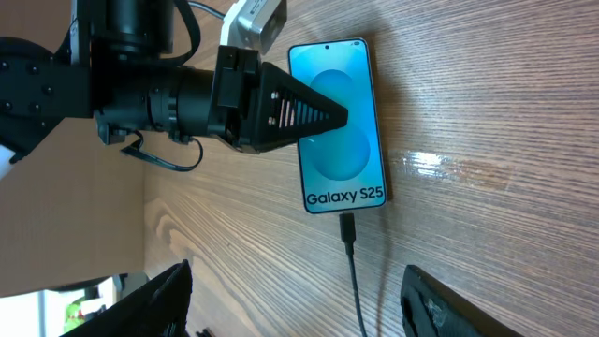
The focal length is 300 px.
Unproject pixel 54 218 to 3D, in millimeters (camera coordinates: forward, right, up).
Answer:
(708, -570, -120)

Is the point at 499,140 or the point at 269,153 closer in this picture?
the point at 499,140

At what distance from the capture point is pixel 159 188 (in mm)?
715

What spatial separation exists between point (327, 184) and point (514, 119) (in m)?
0.134

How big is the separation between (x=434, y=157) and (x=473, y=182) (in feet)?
0.103

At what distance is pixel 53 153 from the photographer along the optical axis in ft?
2.269

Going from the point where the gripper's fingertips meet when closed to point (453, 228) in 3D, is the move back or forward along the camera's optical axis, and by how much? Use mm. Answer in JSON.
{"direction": "forward", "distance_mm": 122}

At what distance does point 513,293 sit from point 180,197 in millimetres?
567

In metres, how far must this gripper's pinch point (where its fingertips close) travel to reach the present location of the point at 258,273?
0.333

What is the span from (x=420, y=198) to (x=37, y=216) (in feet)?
2.721

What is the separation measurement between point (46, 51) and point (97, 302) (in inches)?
98.22

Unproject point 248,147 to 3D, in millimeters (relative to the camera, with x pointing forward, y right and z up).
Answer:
(239, -38, 16)

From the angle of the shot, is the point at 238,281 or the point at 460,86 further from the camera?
the point at 238,281

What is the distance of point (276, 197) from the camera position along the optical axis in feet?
1.221

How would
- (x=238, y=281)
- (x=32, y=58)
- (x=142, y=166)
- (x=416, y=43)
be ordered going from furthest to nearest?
(x=142, y=166) > (x=238, y=281) > (x=416, y=43) > (x=32, y=58)

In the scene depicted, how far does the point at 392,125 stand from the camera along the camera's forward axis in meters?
0.251

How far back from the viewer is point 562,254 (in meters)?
0.172

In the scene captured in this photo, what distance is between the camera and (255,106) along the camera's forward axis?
23.0cm

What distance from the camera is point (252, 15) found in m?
0.237

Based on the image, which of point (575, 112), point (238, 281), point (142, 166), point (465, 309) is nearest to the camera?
point (465, 309)

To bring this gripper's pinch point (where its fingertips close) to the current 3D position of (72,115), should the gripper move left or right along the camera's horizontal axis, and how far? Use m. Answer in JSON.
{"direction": "left", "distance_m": 0.149}

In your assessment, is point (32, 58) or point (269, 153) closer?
point (32, 58)

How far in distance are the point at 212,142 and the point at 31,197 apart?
1.663 feet

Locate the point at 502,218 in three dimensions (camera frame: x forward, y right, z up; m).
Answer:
(0.193, 0.132, -0.033)

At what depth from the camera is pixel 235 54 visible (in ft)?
0.685

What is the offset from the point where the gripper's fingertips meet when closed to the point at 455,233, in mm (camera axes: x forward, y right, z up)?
(121, 114, -12)

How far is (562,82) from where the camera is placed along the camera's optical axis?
0.170 meters
